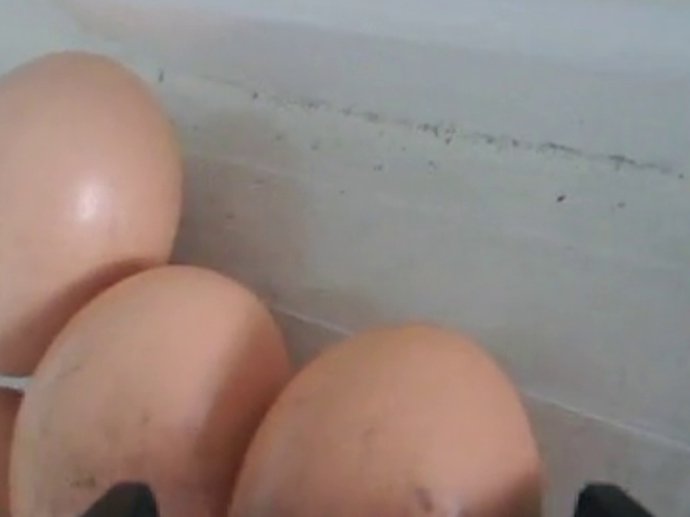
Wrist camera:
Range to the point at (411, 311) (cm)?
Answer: It's roughly 16.3 centimeters from the lens.
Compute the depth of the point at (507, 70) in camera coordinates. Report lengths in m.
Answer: It's about 0.159 meters away.
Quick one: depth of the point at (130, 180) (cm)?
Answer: Close to 15.8 centimeters.
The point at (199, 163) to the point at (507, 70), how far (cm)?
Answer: 6.5 centimeters
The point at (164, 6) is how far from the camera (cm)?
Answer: 20.0 centimeters from the camera.
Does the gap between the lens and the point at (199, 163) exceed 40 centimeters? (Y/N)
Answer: N
